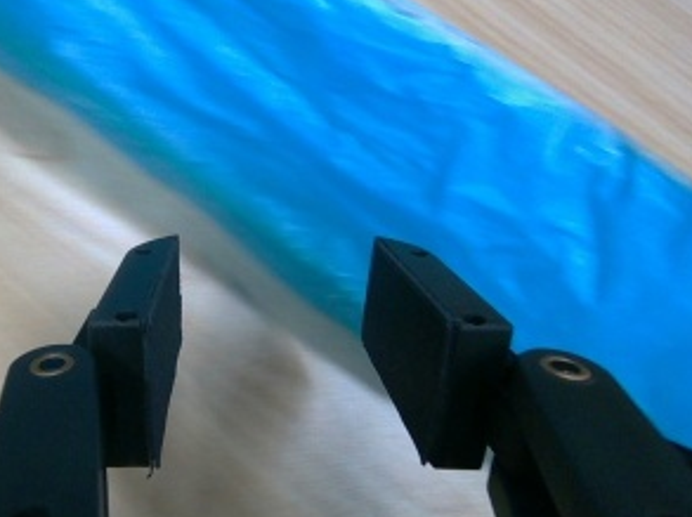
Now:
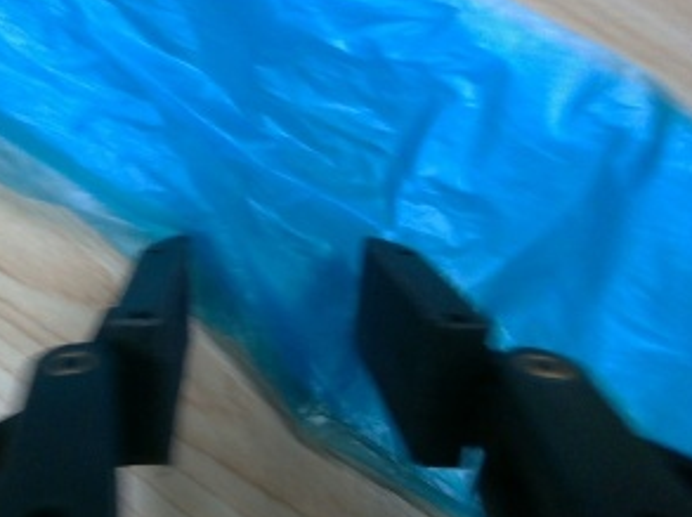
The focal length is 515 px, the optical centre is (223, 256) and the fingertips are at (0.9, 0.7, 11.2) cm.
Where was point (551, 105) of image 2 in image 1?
[547, 145]
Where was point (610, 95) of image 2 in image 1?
[589, 140]
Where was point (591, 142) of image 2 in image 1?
[578, 179]
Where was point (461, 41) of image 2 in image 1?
[478, 92]
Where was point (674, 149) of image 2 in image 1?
[639, 187]
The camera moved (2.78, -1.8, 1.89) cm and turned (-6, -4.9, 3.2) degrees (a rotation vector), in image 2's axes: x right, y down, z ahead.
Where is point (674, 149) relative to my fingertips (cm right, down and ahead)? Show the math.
In image 1: (639, 187)
Lens distortion: small
Without the rotation = (639, 187) rotated by (6, 4.9, -3.2) degrees = (722, 96)
Parallax in y = 96 - 149 = -53 px
Pixels from centre = 96 - 256 = -160 px
Depth = (focal length * move down - pixels from centre * move ahead) / parallax = (515 * (-1.8) - (-160) * 1.89) / (-53) = (-927 - (-302.4)) / (-53) = -624.6 / (-53) = 11.8 cm
Right of the camera = (x - centre x) * depth / focal length = (674 - 223) * 11.8 / 515 = 10.3 cm
Down from the camera = (y - centre y) * depth / focal length = (149 - 256) * 11.8 / 515 = -2.5 cm
From the fingertips = (right, down, depth) - fingertips = (10.3, -2.5, 11.8) - (0.9, 0.7, 11.2) = (9.4, -3.2, 0.6) cm
If I closed now, would that point be between the fingertips? no
